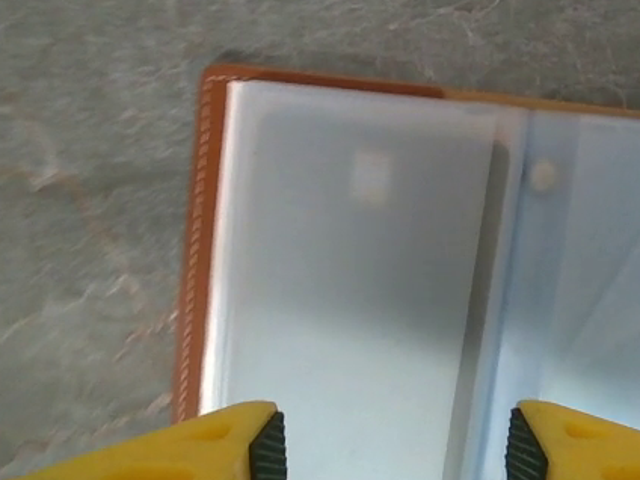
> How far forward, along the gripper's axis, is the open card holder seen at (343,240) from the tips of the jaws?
Roughly 4.1 cm.
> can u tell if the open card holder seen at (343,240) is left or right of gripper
Left.
